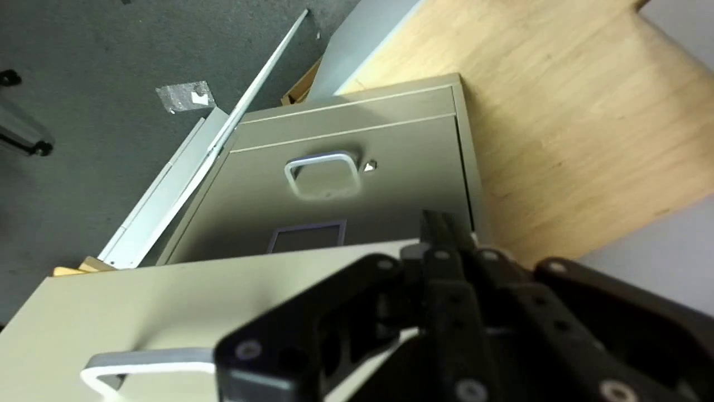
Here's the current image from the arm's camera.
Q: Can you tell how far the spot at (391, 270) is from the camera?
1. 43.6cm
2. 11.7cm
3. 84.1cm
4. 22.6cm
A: 2
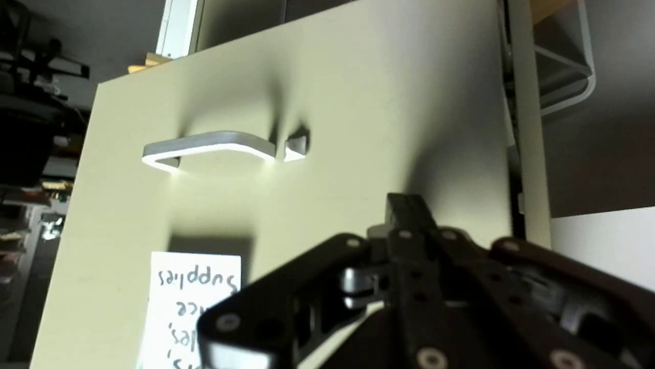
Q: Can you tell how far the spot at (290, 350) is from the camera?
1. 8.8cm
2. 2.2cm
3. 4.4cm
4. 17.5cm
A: 1
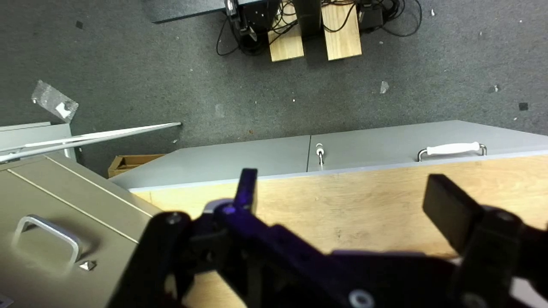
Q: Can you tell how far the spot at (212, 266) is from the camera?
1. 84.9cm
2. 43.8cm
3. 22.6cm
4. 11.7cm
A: 4
